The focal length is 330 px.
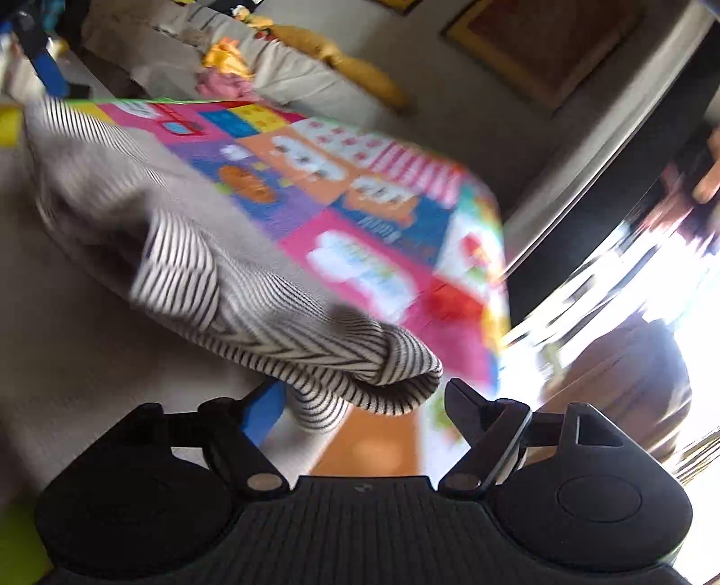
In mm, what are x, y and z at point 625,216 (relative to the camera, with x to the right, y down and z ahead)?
(1038, -350, 998)

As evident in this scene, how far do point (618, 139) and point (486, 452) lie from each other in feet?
3.146

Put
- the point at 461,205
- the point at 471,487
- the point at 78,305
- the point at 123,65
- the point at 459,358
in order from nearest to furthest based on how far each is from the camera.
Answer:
the point at 471,487, the point at 78,305, the point at 459,358, the point at 461,205, the point at 123,65

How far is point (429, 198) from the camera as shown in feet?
2.056

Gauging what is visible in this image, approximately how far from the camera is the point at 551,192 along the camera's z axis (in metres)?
0.734

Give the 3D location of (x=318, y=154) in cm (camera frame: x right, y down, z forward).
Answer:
(-8.9, -29.5, 60.7)

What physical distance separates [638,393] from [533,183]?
71.2 cm

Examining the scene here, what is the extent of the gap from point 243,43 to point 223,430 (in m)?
2.024

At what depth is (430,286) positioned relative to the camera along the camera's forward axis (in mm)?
482

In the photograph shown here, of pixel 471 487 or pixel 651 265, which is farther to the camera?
pixel 651 265

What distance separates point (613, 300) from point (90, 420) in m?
3.994

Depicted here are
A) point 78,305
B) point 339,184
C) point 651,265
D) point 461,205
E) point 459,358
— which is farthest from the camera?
point 651,265

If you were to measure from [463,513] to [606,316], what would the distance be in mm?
3874

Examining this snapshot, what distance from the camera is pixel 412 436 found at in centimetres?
25.4

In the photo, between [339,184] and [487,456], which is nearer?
[487,456]

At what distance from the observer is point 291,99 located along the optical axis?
1319mm

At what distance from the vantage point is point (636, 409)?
722 millimetres

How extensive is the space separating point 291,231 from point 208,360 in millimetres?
230

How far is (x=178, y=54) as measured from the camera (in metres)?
1.019

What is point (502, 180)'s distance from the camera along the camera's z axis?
54.91 inches

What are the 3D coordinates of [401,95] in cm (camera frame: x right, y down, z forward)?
(16.5, -91.5, 125.7)

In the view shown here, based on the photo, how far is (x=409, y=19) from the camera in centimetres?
126.4
